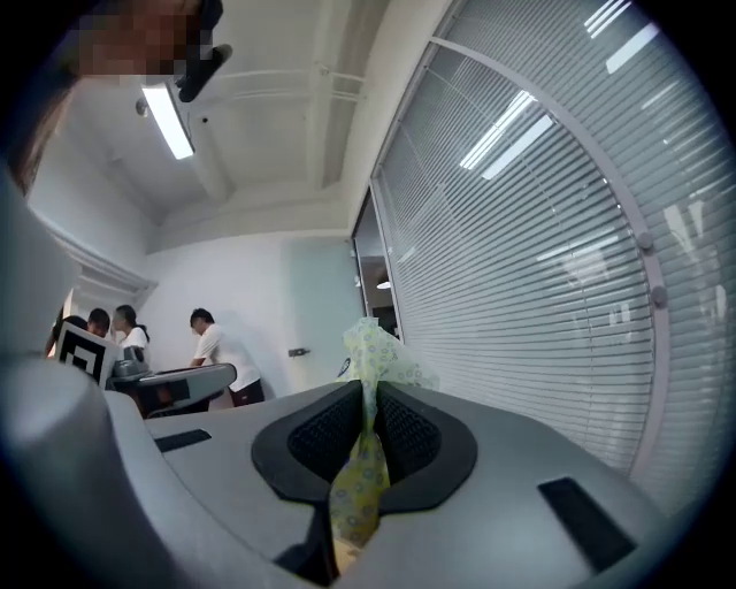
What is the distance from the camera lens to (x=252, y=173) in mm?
1872

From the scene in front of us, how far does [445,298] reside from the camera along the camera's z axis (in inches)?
28.07

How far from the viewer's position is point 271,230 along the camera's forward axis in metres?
2.07

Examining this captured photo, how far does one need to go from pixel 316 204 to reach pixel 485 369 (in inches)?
107.15

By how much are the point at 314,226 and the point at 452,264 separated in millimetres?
2125

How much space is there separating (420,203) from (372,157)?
31.25 inches

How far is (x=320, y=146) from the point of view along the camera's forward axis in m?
1.71

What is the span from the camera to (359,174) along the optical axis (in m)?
1.54

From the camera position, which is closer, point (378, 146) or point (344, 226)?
point (378, 146)

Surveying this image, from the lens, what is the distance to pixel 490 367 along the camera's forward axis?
1.657 feet

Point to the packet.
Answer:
(374, 344)

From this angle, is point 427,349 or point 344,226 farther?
point 344,226

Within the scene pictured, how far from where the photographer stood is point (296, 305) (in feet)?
5.99

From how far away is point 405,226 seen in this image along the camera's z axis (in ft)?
3.16

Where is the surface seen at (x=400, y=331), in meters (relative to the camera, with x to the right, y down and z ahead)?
(0.205, 0.244, 1.095)

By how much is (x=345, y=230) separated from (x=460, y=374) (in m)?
2.05

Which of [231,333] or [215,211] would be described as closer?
[231,333]

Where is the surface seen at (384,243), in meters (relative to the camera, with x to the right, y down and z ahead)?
(0.113, -0.369, 1.219)
